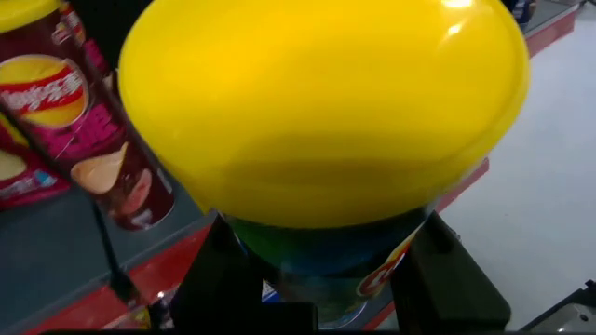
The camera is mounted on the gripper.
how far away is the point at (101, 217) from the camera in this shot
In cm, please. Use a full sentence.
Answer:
The z-distance from the camera to the point at (101, 217) is 32.1 centimetres.
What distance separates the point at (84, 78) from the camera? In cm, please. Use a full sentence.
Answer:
From the lens, the point at (84, 78) is about 19.9 centimetres away.
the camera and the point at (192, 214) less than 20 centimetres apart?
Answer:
no
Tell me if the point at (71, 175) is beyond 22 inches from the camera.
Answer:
no
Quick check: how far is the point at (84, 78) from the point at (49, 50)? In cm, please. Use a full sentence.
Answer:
The Euclidean distance from the point at (84, 78) to the point at (49, 50) measures 2.3 centimetres.
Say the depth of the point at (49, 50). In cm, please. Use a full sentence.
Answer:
The range from the camera to the point at (49, 50) is 18.0 centimetres.
